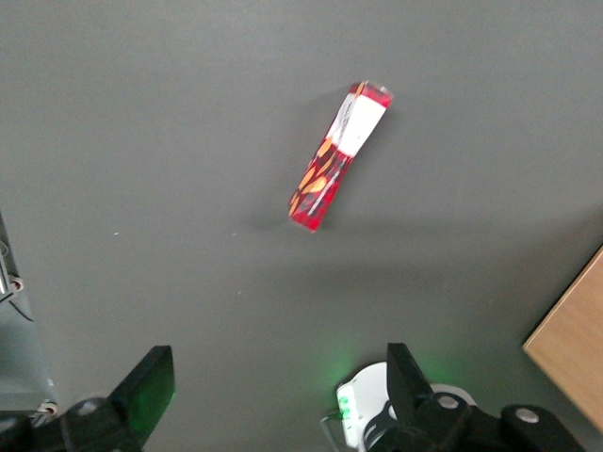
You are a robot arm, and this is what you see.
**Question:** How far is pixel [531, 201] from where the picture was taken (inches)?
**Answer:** 24.2 inches

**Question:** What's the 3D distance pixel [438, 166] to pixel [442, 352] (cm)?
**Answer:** 36.8 centimeters

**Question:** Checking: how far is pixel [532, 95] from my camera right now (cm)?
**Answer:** 55.8 centimeters

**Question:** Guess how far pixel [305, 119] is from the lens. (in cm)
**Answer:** 56.8 centimeters

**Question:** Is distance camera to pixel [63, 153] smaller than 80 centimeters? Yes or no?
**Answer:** yes

